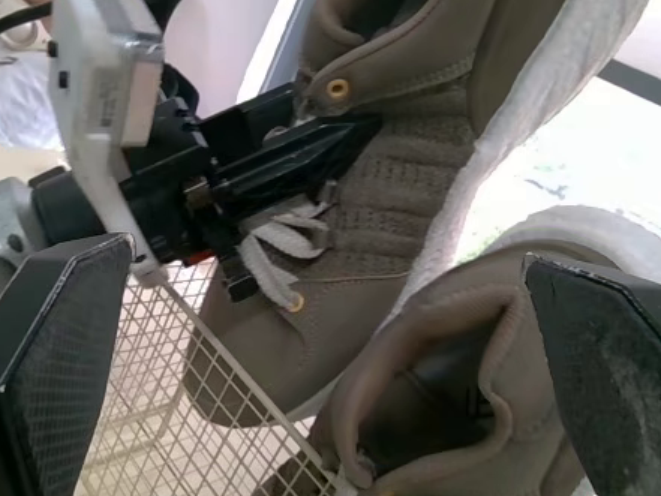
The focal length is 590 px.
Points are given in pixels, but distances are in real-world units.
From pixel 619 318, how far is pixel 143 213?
16.0cm

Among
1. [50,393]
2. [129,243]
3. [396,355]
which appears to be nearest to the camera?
[50,393]

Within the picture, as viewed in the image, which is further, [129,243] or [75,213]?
[75,213]

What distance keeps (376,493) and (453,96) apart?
12.4 centimetres

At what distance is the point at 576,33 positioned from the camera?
17.6cm

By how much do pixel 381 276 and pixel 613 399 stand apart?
13.5 cm

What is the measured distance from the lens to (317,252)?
0.715 feet

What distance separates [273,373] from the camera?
0.234 metres

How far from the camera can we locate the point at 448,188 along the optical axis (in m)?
0.199

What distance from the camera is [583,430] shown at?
3.40 inches

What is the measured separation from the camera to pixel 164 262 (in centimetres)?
21.8

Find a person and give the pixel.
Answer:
[17,96]

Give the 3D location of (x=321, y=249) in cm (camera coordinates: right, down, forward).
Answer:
(-0.4, 0.1, 21.7)

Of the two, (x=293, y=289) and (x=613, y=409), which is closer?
(x=613, y=409)

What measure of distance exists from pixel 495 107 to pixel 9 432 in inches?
6.49

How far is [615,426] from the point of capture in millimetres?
80

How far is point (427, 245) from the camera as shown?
0.207 metres

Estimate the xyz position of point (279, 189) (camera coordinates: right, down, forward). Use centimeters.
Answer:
(-1.9, -2.1, 20.9)
